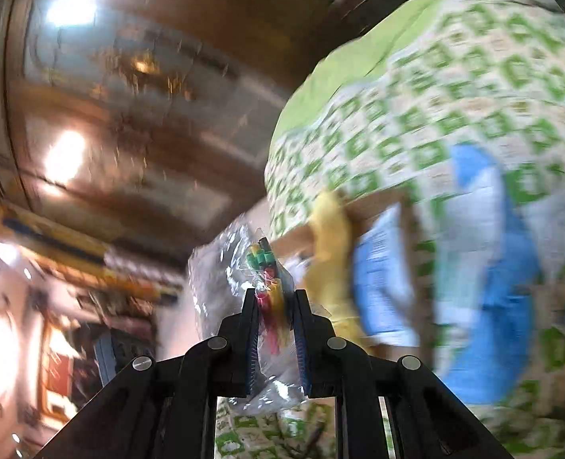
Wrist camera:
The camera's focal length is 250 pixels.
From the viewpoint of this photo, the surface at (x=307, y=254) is 14.3 in away.
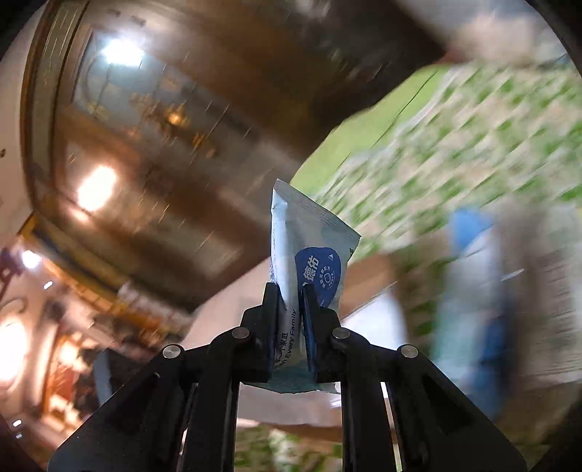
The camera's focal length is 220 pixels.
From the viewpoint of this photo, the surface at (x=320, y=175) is 20.0 in away.
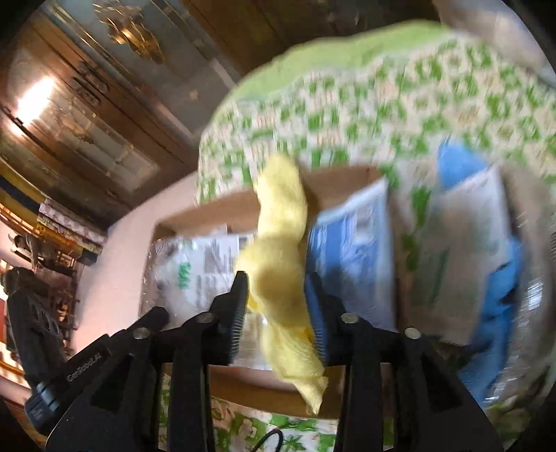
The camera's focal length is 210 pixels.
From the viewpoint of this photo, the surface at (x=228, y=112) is 13.3 in away.
